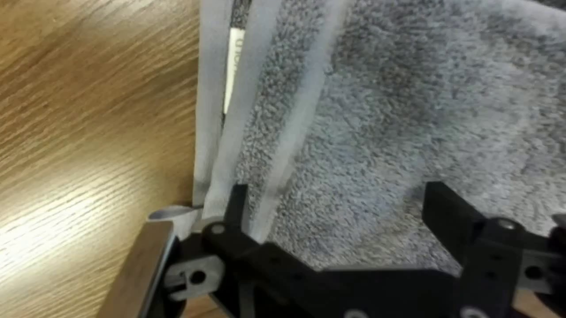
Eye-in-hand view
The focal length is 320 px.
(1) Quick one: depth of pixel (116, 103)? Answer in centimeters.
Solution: About 15.3 cm
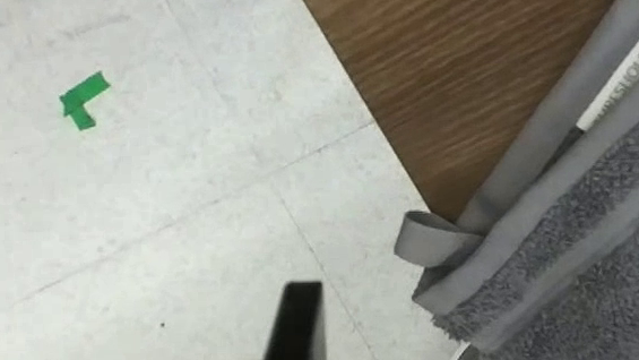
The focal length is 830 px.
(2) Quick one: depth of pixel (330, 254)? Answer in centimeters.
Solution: About 101.0 cm
